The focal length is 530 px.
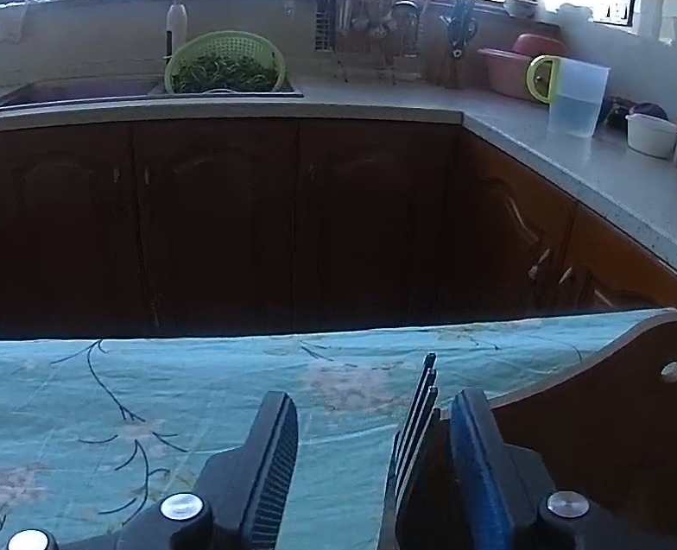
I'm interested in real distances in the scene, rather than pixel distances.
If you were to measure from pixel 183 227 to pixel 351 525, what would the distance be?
100.8cm

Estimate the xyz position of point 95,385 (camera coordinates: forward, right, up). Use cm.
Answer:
(34.4, -16.8, -7.6)

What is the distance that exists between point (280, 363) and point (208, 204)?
0.848 metres

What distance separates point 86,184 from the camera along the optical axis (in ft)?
3.572

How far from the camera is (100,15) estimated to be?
4.472 ft

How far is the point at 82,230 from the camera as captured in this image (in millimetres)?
1133

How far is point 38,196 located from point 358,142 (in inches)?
28.63

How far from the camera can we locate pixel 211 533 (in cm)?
7.6

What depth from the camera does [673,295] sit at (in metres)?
0.570

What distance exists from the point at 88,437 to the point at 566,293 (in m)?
0.751

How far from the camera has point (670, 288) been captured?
573 mm

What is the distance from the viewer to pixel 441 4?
1.531 metres

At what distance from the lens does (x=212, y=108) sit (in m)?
1.075

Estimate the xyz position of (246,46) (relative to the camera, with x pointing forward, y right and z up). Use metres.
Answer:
(1.285, -0.238, 0.576)

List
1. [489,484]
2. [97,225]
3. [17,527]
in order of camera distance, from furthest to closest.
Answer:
[97,225] → [17,527] → [489,484]

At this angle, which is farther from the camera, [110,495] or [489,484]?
[110,495]

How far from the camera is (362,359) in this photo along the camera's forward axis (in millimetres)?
393

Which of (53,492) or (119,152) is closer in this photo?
(53,492)

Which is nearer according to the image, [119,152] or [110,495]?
[110,495]

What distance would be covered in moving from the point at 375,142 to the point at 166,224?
0.495m

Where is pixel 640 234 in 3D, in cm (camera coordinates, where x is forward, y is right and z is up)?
(63.2, 39.1, 5.2)

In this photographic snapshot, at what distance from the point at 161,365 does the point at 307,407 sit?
0.112 meters

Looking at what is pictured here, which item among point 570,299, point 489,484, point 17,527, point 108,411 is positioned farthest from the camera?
point 570,299
